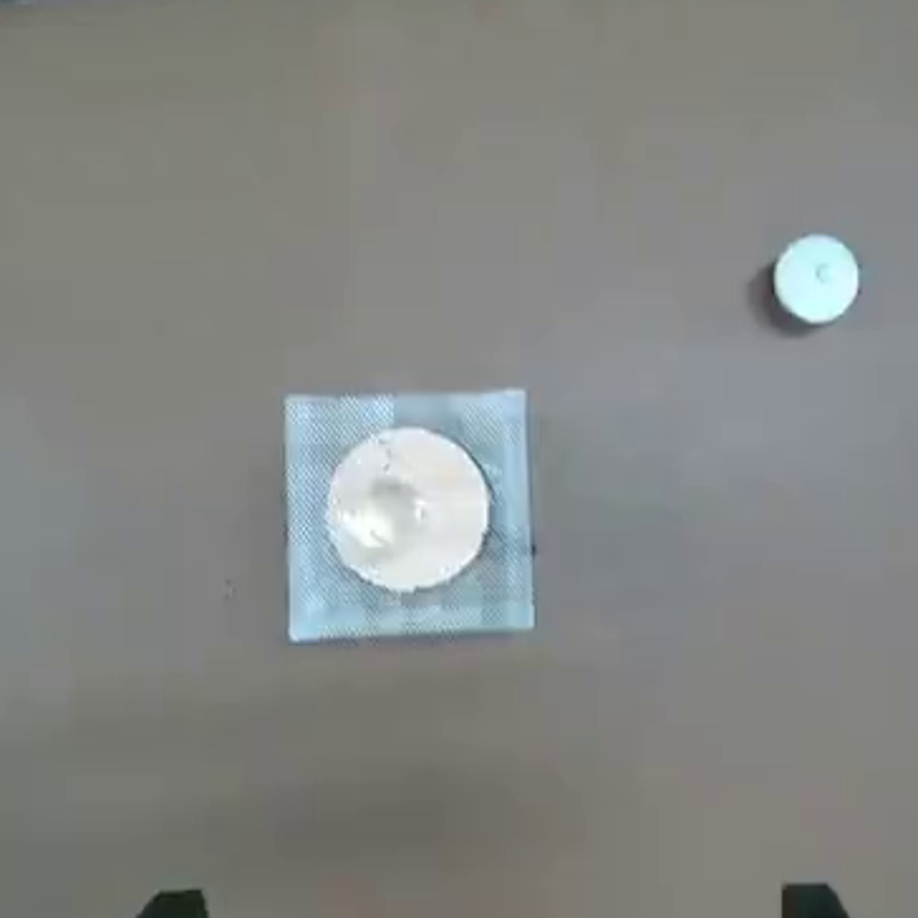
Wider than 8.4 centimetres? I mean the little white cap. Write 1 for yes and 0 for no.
0
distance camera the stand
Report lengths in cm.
49.9
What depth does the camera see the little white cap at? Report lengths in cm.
59.9
